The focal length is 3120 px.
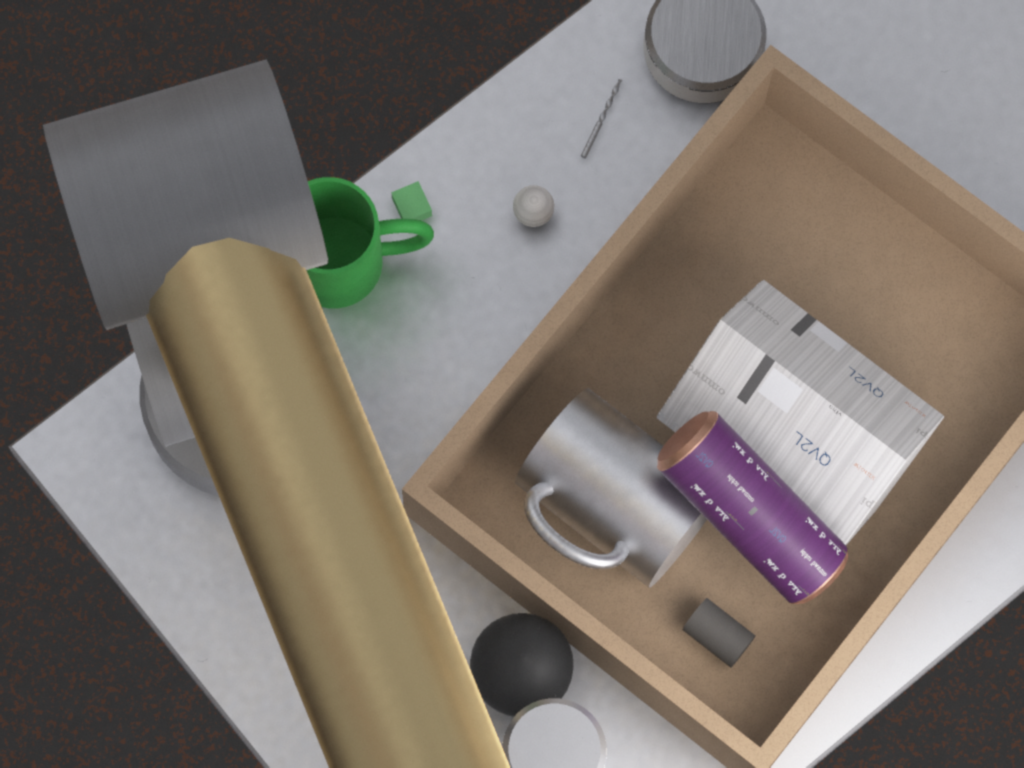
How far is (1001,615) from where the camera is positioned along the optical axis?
284.5 centimetres

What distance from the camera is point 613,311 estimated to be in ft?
7.075

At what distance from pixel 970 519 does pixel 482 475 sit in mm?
334

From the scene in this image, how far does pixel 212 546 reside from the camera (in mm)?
2114

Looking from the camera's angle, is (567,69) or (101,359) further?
(101,359)

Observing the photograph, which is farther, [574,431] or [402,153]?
[402,153]

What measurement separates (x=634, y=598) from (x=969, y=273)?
32.9 cm

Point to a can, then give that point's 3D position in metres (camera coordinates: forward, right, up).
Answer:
[703,46], at (2.173, 0.134, 0.235)

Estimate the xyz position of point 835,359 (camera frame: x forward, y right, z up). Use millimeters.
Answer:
(2059, 214, 16)

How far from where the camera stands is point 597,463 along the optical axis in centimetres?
204.6

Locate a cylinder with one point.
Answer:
(718, 632)

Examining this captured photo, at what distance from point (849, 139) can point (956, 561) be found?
0.298 meters

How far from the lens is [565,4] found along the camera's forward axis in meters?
2.995

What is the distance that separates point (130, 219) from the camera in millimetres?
1475

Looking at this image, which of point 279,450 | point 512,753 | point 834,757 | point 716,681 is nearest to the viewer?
point 279,450

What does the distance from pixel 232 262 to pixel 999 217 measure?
0.772 m

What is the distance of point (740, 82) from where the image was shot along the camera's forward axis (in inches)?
83.64

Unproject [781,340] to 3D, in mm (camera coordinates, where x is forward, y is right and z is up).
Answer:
(2047, 177, 29)

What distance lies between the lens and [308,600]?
147.2 centimetres
